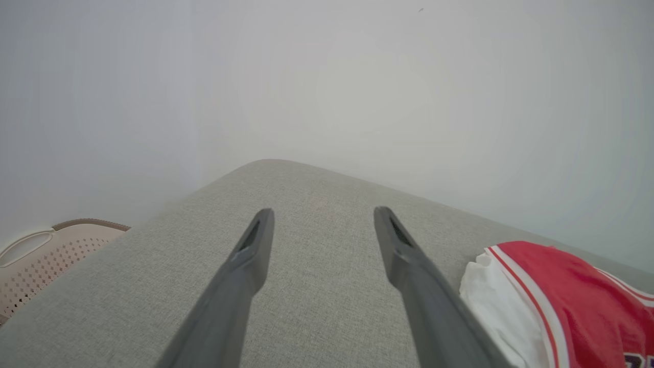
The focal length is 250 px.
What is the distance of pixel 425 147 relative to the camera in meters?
0.599

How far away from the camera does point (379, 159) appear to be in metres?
0.642

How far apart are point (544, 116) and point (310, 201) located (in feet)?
1.713

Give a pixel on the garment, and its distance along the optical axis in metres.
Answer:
(562, 301), 0.209 metres

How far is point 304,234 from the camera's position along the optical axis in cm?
32.3

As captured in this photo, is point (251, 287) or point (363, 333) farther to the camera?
point (363, 333)

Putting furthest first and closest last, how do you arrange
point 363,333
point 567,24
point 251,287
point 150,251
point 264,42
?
point 264,42, point 567,24, point 150,251, point 363,333, point 251,287

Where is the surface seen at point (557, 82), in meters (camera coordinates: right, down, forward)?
(0.461, -0.188, 0.481)

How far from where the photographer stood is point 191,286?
24.3 cm

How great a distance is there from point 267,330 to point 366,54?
0.541 meters

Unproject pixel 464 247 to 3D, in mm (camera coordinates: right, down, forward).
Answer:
(189, 97, 342)

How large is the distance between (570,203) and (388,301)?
603mm

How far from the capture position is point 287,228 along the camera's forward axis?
1.086 feet

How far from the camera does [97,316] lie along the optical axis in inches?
8.29

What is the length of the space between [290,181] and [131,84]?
18.28 inches

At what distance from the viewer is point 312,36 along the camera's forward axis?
22.27 inches

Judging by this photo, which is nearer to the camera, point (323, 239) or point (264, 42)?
point (323, 239)

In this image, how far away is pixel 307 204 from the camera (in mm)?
387
